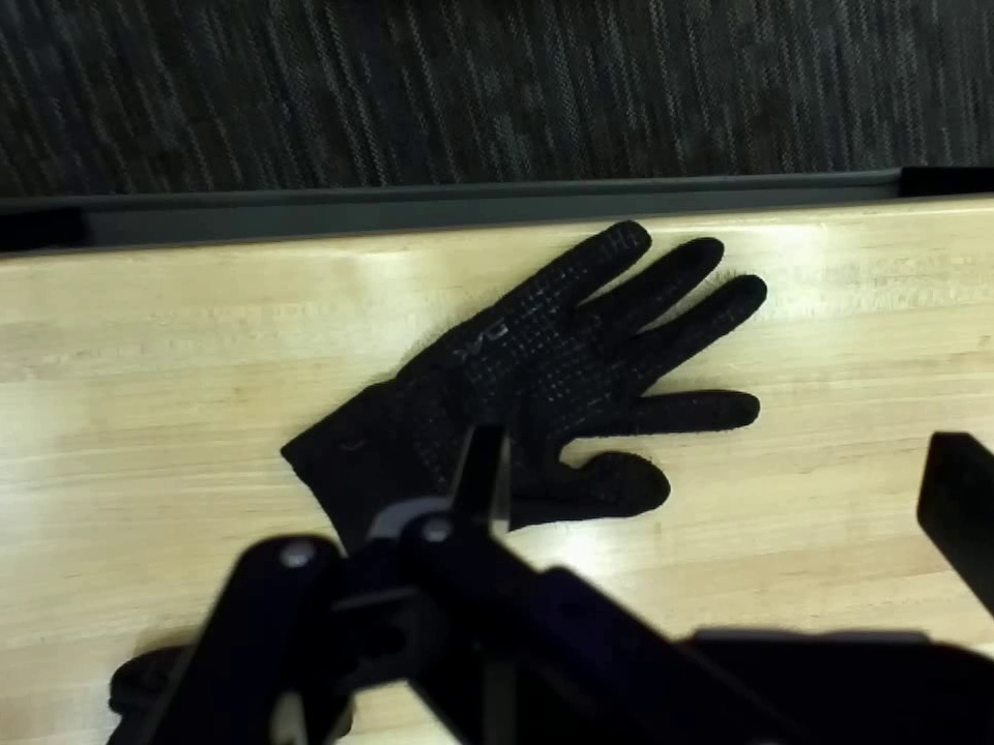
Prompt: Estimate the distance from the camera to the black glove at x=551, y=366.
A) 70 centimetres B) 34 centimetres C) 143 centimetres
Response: B

